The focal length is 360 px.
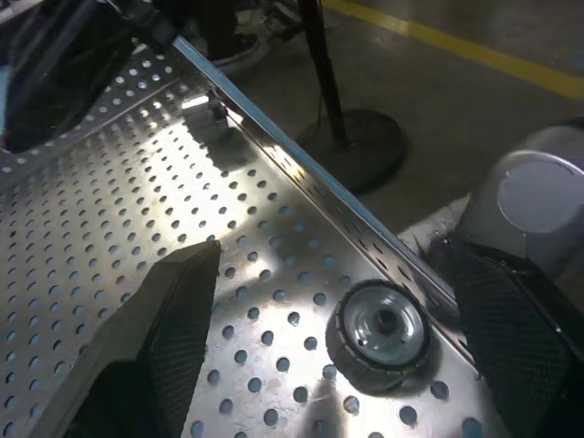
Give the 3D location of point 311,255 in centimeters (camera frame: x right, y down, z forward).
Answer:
(1.2, 2.1, 21.7)

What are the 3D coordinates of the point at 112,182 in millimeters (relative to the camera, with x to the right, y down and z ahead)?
(-158, -33, 314)

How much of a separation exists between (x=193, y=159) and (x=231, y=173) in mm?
45

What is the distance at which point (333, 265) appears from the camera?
0.21 meters

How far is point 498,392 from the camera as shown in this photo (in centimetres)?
7.6

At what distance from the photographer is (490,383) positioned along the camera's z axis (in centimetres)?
7.8

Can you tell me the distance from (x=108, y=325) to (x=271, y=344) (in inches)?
5.40

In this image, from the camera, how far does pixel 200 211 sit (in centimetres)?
26.4

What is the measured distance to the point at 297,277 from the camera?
21.1cm

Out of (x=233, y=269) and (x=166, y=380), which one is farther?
(x=233, y=269)

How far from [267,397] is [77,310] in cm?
15.4

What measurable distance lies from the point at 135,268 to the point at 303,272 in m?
0.12

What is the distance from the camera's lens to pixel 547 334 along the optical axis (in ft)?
0.21

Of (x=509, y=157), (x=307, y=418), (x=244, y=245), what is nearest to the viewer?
(x=307, y=418)

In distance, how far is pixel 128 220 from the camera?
0.28m

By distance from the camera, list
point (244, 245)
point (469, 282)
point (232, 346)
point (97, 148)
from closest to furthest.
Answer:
1. point (469, 282)
2. point (232, 346)
3. point (244, 245)
4. point (97, 148)

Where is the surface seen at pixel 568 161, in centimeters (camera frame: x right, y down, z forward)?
(19.5, -4.2, 25.0)

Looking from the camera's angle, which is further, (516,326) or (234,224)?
(234,224)

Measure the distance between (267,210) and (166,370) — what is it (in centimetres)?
18.3

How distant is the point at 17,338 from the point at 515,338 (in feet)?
0.98

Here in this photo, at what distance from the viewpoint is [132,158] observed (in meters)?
0.33

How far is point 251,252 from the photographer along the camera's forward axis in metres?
0.23

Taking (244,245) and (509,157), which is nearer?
(244,245)
